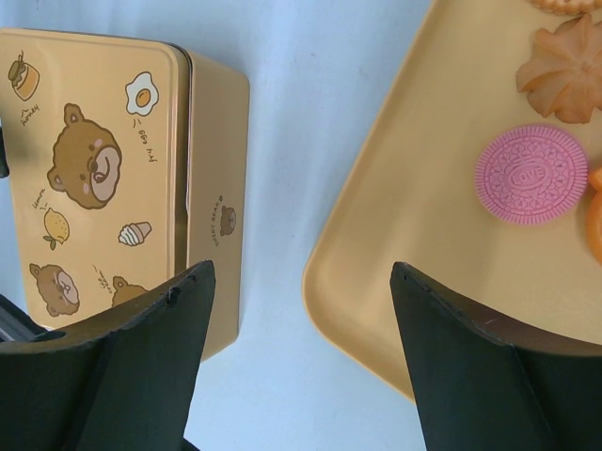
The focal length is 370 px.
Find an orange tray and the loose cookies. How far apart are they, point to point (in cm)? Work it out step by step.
Orange tray: pixel (395, 216), depth ≈ 19.9 cm
Loose cookies: pixel (531, 175), depth ≈ 16.3 cm
Offset in the image plane ≈ 5.6 cm
Depth offset = 19.9 − 16.3 = 3.6 cm
Distance = √(offset in the image plane² + depth offset²) = √(5.6² + 3.6²) = 6.7 cm
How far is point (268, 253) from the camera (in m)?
0.241
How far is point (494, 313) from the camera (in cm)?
9.3
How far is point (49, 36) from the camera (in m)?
0.194
